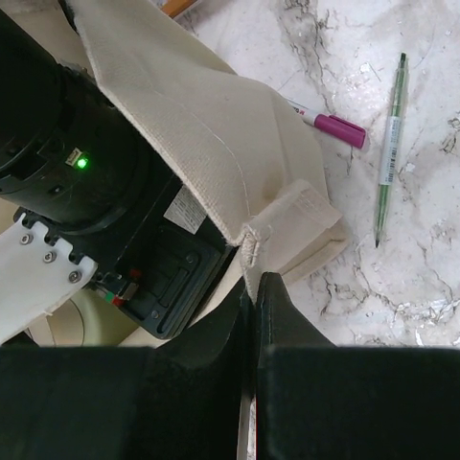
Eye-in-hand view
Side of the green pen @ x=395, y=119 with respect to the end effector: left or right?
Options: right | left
right

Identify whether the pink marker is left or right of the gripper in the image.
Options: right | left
right

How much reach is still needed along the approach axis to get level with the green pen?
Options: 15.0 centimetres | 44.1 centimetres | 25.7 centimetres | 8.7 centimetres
15.0 centimetres

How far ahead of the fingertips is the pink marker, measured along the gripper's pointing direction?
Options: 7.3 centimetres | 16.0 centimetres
16.0 centimetres

